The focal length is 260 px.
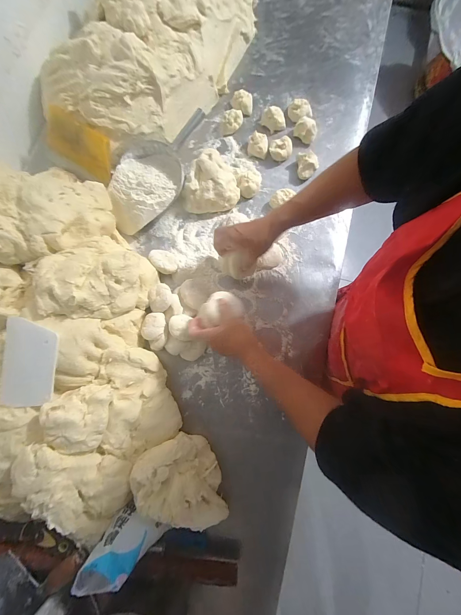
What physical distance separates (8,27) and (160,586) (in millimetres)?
1078

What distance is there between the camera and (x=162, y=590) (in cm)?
41.1

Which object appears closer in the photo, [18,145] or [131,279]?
[131,279]

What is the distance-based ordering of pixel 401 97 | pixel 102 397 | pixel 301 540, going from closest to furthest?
pixel 102 397 < pixel 301 540 < pixel 401 97

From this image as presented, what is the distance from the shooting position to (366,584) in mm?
1074

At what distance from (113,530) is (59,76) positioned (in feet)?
2.824

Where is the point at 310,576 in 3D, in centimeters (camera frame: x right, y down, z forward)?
(36.6, 122.1, 110.2)

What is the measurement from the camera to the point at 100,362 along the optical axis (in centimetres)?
47.2

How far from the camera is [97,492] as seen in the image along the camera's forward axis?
0.409m

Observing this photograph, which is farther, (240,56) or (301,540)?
(301,540)

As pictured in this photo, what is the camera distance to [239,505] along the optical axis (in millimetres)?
479

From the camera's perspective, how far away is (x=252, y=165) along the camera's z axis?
2.037 feet

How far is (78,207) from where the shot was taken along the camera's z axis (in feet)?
1.693

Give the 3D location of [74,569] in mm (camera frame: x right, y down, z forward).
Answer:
(-233, 394, 381)

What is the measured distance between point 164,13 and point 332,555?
1997 millimetres

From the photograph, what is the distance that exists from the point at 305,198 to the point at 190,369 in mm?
386

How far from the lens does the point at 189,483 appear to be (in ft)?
1.400

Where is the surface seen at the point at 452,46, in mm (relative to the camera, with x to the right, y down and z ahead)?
(936, -1090, 1073)

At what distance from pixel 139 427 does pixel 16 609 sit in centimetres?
37.9

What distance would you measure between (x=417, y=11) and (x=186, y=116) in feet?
6.785

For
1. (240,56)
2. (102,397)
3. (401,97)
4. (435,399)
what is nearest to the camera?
(435,399)

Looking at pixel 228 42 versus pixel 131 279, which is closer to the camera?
pixel 131 279

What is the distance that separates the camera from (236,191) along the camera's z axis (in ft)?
1.927
